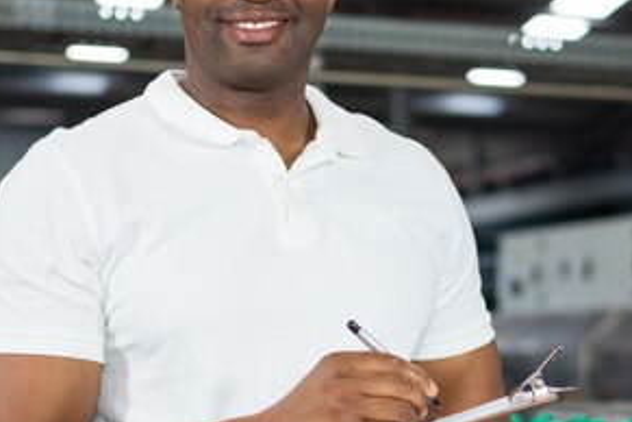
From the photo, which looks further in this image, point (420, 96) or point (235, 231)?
point (420, 96)

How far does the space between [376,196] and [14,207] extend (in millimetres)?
387

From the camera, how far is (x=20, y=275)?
4.79ft

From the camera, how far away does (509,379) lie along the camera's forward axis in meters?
10.4

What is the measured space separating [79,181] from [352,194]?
11.6 inches

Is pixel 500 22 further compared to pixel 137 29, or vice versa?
pixel 500 22

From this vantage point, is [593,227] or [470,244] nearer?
[470,244]

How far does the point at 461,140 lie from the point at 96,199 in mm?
16552

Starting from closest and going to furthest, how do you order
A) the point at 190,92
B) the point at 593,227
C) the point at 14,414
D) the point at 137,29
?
the point at 14,414 → the point at 190,92 → the point at 137,29 → the point at 593,227

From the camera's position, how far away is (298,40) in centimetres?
157

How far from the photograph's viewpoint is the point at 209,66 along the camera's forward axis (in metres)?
1.60

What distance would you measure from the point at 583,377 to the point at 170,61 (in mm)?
4719

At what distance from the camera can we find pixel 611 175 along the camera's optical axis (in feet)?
46.8

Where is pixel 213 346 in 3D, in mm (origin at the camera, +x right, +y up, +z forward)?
(-100, -133, 1527)

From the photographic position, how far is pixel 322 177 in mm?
1647

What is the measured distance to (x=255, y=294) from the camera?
1.54 metres

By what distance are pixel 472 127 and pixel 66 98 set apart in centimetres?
384

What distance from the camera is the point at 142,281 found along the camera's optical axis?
1512 mm

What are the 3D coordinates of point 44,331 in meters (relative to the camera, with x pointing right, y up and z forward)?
(-0.25, -0.11, 1.45)

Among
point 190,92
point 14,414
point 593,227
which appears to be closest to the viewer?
point 14,414

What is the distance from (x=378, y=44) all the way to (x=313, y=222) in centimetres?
400

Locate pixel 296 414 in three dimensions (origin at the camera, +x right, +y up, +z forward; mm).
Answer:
(-16, -170, 1297)

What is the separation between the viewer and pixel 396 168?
5.63ft
